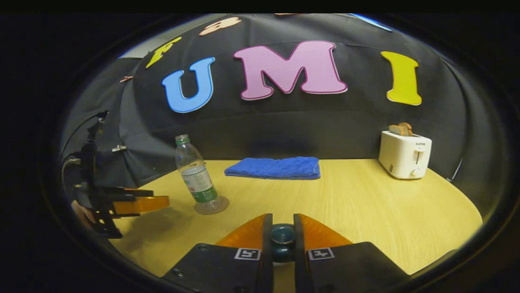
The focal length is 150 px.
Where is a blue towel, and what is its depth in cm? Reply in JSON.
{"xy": [297, 168], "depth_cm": 49.9}
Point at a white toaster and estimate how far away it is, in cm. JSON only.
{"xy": [405, 150], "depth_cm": 32.3}
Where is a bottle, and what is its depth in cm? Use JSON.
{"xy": [211, 203], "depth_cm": 32.2}
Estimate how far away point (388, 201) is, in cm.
28.7
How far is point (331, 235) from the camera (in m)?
0.093
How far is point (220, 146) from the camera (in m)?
0.676
